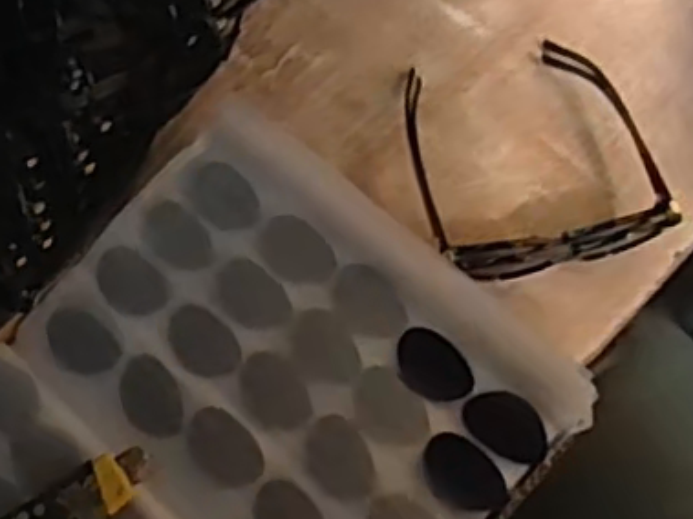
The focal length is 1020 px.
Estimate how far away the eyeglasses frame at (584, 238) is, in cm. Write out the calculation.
Opposite edges: (417, 192), (644, 137)
Real size ≈ 15.1 cm
Size in the image = sqrt((644 - 417)^2 + (192 - 137)^2) = 234 px
Depth = focal length * real size / size in the image = 1020 * 15.1 / 234 = 65.8 cm
